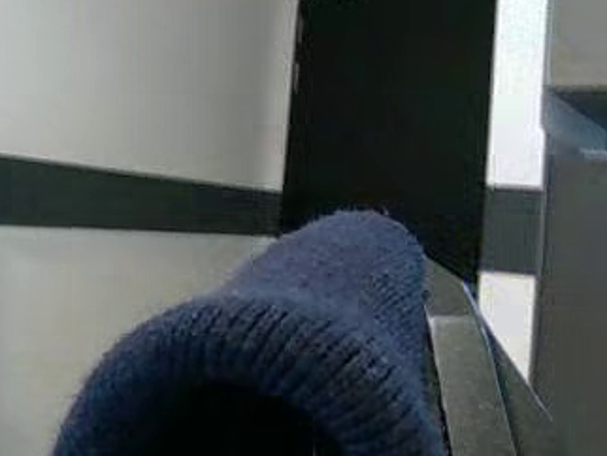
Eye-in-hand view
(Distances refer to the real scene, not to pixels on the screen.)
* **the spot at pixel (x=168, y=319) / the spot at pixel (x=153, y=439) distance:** 12 mm
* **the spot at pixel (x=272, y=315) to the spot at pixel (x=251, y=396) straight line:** 13 mm
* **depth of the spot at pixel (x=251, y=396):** 74 mm
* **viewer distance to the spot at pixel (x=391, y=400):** 64 mm
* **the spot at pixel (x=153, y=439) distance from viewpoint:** 72 mm
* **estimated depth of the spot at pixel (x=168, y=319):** 69 mm
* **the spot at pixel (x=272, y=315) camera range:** 65 mm
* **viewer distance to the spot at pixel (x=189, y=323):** 68 mm
